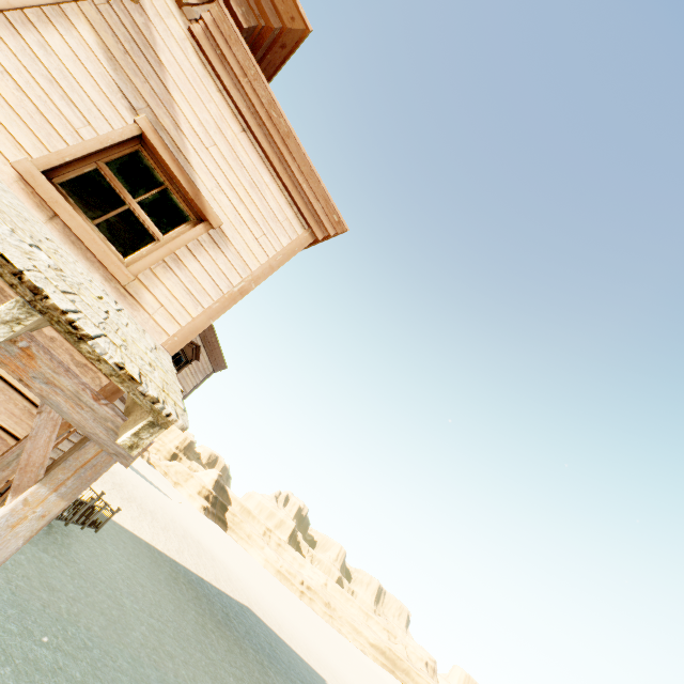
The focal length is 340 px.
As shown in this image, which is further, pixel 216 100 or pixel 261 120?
pixel 261 120

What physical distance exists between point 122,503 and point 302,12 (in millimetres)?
25681

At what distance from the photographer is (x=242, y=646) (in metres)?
14.5

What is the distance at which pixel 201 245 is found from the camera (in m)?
4.01

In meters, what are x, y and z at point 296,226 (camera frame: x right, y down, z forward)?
(-0.65, -1.66, 4.89)

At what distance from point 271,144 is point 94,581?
11.8 m

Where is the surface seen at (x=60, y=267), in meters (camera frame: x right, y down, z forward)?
(-1.73, -0.46, 2.10)

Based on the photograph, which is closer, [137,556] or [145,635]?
[145,635]

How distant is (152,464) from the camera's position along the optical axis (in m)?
79.7

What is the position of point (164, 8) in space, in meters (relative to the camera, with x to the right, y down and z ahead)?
(-2.00, -3.75, 3.84)

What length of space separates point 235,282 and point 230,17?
125 inches

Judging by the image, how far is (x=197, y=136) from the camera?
403 centimetres

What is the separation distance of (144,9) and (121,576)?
14.3 m

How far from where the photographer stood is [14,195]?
291cm

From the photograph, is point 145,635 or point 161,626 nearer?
point 145,635

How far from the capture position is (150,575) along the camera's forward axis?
13.3 m

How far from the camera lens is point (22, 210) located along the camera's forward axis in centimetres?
265

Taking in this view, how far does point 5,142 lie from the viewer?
9.72 feet

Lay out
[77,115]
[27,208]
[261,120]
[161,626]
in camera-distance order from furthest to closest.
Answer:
[161,626], [261,120], [77,115], [27,208]

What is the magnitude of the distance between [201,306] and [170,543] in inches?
955

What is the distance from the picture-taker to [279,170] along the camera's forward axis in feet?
15.3

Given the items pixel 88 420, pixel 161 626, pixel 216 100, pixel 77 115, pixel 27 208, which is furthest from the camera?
pixel 161 626

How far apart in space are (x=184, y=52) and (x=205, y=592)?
22.0 meters
